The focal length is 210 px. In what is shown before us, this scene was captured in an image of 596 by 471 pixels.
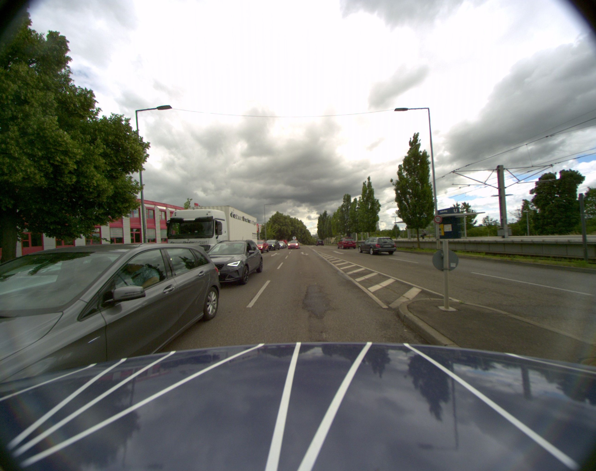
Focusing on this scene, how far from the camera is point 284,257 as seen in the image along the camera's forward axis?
19125 millimetres

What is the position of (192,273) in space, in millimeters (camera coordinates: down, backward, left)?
(631, -3674, 1878)

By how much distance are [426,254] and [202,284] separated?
16.0 meters

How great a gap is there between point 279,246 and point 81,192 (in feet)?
82.7

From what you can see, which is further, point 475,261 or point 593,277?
point 475,261

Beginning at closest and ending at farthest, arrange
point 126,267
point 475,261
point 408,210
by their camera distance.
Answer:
point 126,267, point 475,261, point 408,210

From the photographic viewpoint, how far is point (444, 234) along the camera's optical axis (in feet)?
82.3

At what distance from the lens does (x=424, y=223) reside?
697 inches

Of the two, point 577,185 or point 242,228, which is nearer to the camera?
point 242,228

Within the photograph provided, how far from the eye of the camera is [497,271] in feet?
28.3

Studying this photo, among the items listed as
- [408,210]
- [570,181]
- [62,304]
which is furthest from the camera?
[570,181]

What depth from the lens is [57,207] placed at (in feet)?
31.2

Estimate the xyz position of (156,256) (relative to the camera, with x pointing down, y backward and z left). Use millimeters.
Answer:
(267, -2975, 2032)

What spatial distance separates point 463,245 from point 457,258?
33.2ft

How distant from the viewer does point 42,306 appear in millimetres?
2716

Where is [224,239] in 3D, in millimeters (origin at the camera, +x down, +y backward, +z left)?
(83, -11948, 4230)

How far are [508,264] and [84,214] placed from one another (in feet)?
67.4

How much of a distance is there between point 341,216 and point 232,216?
2974 cm

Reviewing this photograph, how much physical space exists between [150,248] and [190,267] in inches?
1279

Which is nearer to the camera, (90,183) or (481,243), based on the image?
(90,183)

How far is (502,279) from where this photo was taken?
7.13 m

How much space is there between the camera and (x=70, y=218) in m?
11.1

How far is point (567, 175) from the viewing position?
31.7 metres
